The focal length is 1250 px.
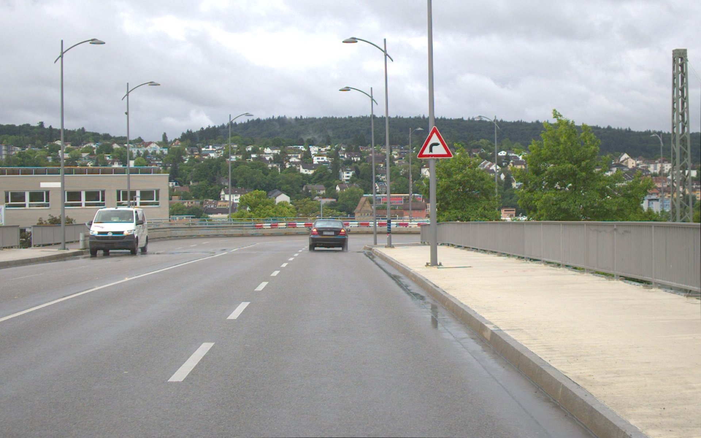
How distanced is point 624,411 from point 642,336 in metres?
4.46

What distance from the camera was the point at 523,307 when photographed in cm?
1618

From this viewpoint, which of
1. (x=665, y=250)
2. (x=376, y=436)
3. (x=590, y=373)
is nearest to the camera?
(x=376, y=436)

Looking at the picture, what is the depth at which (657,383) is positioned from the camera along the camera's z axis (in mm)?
9305

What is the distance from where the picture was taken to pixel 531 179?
55016mm

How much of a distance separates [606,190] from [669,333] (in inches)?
1589

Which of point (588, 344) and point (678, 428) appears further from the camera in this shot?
point (588, 344)

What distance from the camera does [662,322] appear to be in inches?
536

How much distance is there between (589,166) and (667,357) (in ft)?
139

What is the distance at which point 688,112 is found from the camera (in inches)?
1798

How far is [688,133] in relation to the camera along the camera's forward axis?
1805 inches

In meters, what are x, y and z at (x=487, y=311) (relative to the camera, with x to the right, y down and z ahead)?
(1.76, 1.22, 15.85)

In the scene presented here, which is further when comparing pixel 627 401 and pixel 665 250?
pixel 665 250

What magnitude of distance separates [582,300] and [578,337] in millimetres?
4581

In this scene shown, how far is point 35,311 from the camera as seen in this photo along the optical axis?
1751 centimetres

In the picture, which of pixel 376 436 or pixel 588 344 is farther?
pixel 588 344

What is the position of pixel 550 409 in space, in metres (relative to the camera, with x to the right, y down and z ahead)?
(1.46, 1.39, 9.00)

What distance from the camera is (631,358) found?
10787mm

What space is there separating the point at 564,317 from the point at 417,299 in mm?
5442

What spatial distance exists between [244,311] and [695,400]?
973 centimetres

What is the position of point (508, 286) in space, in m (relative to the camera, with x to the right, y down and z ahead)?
(2.60, 1.16, 20.23)

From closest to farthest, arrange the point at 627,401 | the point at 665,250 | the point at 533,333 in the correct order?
the point at 627,401 → the point at 533,333 → the point at 665,250

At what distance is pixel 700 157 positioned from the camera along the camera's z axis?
45.7 m
